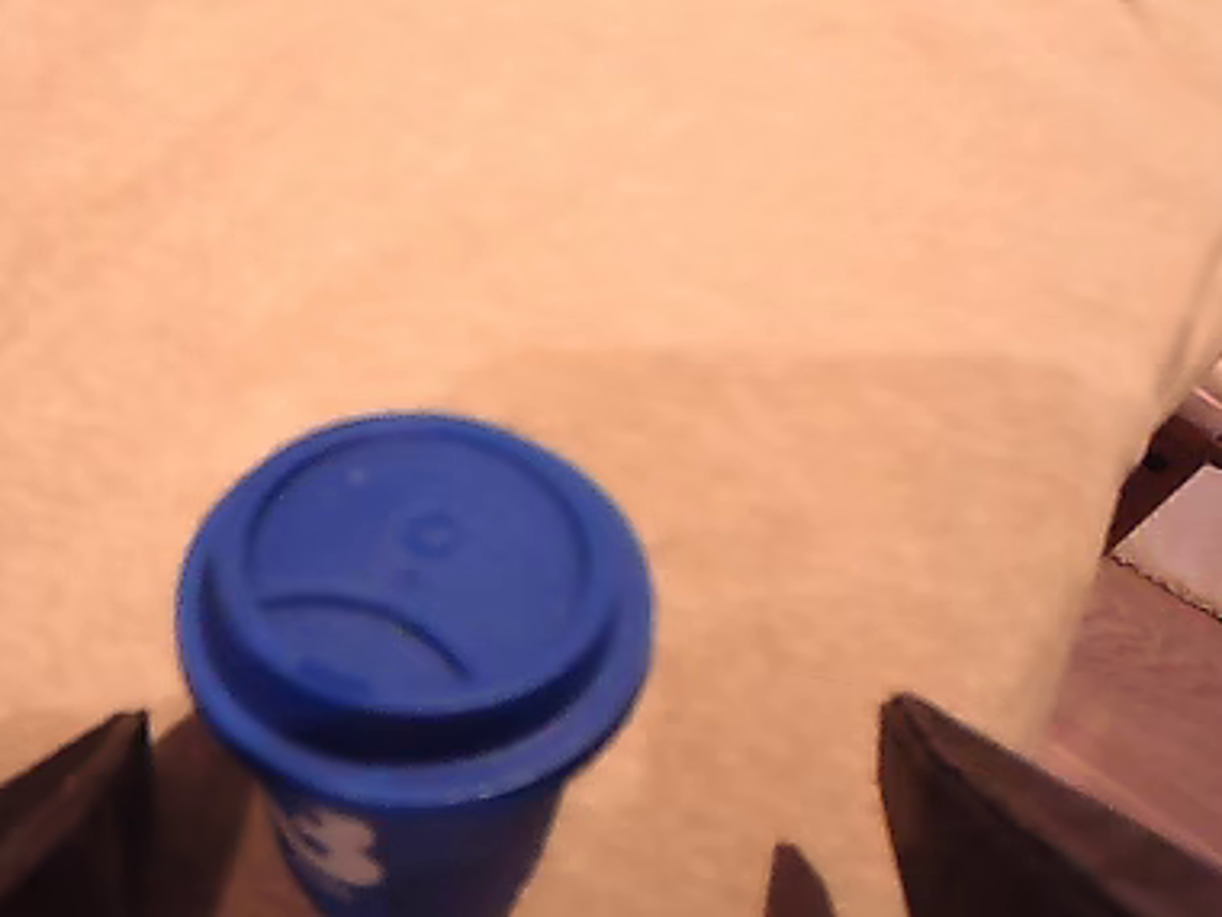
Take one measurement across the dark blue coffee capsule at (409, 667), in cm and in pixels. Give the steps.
True size ≈ 3.3 cm
Endpoints: (193, 536), (577, 770)
Size in pixels = sqrt((577 - 193)^2 + (770 - 536)^2) = 450 px
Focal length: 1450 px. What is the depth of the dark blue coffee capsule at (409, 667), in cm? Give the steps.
Depth = focal length * true size / size in pixels = 1450 * 3.3 / 450 = 10.6 cm
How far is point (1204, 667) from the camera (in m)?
1.09
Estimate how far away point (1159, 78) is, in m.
0.23
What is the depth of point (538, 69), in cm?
20.2
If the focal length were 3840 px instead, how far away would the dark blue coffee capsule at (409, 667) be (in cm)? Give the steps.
Depth = focal length * true size / size in pixels = 3840 * 3.3 / 450 = 28.2 cm
